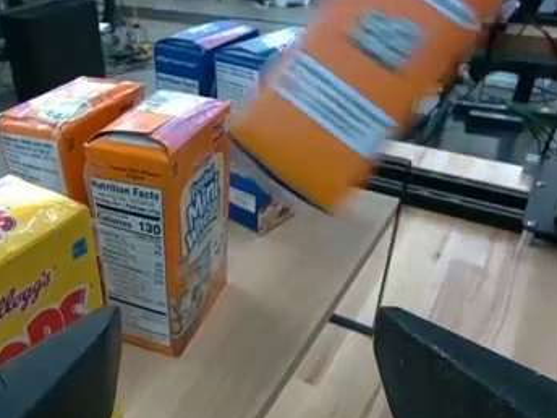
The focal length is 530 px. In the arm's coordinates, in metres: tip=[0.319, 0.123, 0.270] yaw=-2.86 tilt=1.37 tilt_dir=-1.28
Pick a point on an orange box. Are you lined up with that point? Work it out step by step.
Orange box: at (407, 8)
Spot straight below the gripper: below the picture
Offset right in the picture ≈ 0.051 m
Offset up in the picture ≈ 0.081 m
Picture right, in the arm's axes = (cos(yaw), sin(yaw)) = (cos(-2.86), sin(-2.86)) = (-0.961, -0.278)
Picture up, in the arm's axes = (-sin(yaw), cos(yaw)) = (0.278, -0.961)
Move = offset right · picture right + offset up · picture up = 0.051 · (-0.961, -0.278) + 0.081 · (0.278, -0.961) = (-0.026, -0.092) m
New position = tip + move = (0.319, 0.123) + (-0.026, -0.092) = (0.293, 0.031) m
Distance to move = √((-0.026)² + (-0.092)²) = 0.096 m
Lined up (within 0.02 m)? 0.096 ≥ 0.02, so no
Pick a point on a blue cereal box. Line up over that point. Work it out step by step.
Blue cereal box: at (183, 51)
Spot straight below the gripper: below the picture
Offset right in the picture ≈ -0.026 m
Offset up in the picture ≈ 0.277 m
Picture right, in the arm's axes = (cos(yaw), sin(yaw)) = (cos(-2.86), sin(-2.86)) = (-0.961, -0.278)
Picture up, in the arm's axes = (-sin(yaw), cos(yaw)) = (0.278, -0.961)
Move = offset right · picture right + offset up · picture up = -0.026 · (-0.961, -0.278) + 0.277 · (0.278, -0.961) = (0.102, -0.259) m
New position = tip + move = (0.319, 0.123) + (0.102, -0.259) = (0.421, -0.136) m
Distance to move = √(0.102² + (-0.259)²) = 0.278 m
Lined up already (within 0.02 m)? 0.278 ≥ 0.02, so no
